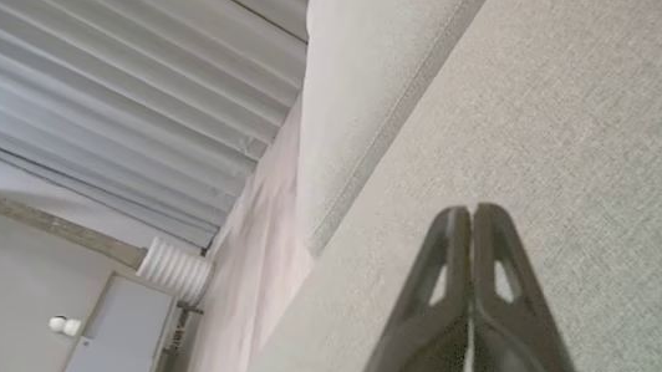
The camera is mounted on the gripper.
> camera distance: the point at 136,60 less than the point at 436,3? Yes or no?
No
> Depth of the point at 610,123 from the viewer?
Approx. 21.5 centimeters
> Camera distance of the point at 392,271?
Approx. 32.9 centimeters
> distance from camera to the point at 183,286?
Approx. 373.9 centimeters
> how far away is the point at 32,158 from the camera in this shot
Approx. 420.1 centimeters
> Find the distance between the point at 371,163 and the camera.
Approx. 70.4 centimeters
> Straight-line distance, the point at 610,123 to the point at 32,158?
Approx. 441.4 centimeters
